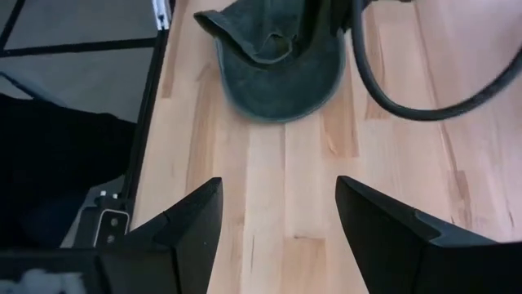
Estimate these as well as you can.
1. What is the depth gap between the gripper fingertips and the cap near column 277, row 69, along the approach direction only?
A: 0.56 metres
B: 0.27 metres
B
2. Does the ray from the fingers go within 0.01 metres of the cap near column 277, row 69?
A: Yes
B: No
B
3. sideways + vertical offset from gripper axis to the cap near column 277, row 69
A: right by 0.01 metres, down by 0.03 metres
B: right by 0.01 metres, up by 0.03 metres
B
